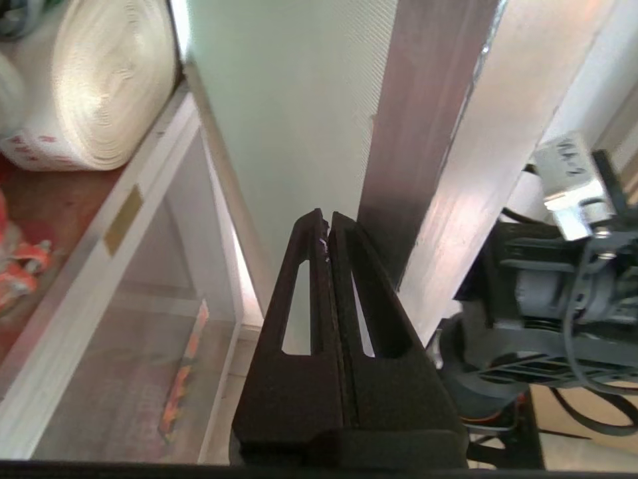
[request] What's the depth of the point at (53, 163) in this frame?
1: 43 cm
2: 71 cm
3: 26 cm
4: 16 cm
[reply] 1: 43 cm
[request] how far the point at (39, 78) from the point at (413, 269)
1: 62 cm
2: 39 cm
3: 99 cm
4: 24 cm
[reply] 2: 39 cm
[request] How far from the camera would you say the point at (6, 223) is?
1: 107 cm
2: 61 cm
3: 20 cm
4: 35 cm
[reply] 4: 35 cm
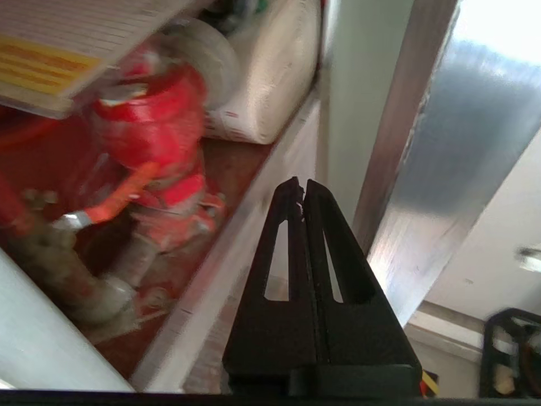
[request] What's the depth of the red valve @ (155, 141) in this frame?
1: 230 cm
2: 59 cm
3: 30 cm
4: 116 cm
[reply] 3: 30 cm
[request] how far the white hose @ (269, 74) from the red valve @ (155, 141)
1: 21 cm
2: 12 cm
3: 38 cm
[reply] 1: 21 cm
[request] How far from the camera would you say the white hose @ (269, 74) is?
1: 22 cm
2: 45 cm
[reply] 2: 45 cm
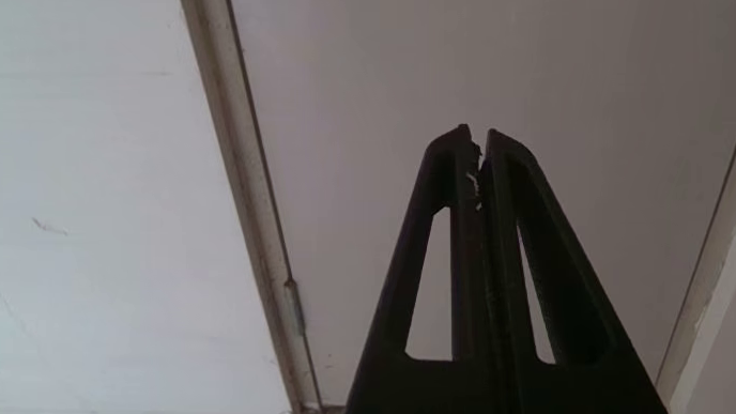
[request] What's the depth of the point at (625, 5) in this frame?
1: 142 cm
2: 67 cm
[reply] 2: 67 cm
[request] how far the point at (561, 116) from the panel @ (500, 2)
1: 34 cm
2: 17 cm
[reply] 2: 17 cm
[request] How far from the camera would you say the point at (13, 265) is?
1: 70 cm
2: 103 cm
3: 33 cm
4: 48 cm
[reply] 2: 103 cm
